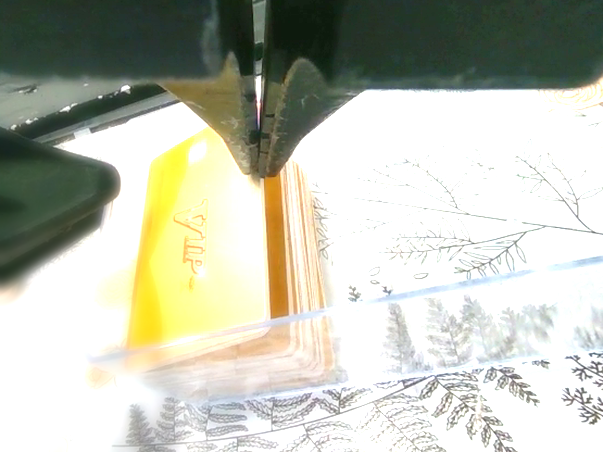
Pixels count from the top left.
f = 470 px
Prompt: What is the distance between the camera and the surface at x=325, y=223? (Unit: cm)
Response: About 20cm

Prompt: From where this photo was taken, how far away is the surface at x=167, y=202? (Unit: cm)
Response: About 17cm

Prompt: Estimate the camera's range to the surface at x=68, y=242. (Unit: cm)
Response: About 15cm

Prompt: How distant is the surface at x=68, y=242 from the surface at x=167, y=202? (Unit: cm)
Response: About 4cm

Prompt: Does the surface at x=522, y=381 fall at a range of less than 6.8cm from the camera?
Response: No

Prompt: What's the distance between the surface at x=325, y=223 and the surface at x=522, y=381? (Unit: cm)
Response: About 9cm

